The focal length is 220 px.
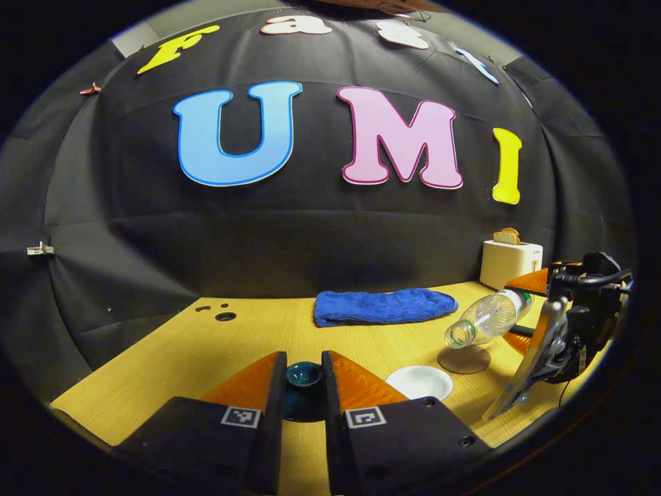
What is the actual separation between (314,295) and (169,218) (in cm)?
46.7

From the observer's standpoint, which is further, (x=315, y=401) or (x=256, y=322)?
(x=256, y=322)

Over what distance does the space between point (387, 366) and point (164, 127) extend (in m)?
0.767

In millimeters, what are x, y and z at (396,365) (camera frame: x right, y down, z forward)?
(113, 210, 299)

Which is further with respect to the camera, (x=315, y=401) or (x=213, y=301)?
(x=213, y=301)

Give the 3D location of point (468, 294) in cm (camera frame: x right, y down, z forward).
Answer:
(42.8, 15.5, 57.2)

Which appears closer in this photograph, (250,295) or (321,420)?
(321,420)

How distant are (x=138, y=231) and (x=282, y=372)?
621mm

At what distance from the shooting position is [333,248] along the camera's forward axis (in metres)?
0.561

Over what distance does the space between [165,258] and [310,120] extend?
568mm

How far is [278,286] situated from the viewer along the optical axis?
0.592m

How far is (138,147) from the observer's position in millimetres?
365

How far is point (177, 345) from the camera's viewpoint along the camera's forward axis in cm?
32.3

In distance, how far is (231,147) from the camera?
42.4cm

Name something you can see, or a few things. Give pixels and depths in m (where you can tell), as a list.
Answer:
- light wood table (244,331): 0.428 m
- round brown coaster (463,359): 0.263 m
- teacup lid (302,376): 0.114 m
- white toaster (509,264)
- blue towel (385,306): 0.537 m
- bottle (488,317)

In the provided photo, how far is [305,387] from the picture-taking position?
0.104 meters

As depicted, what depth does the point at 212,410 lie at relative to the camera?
0.054m

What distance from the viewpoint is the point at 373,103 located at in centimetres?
44.7
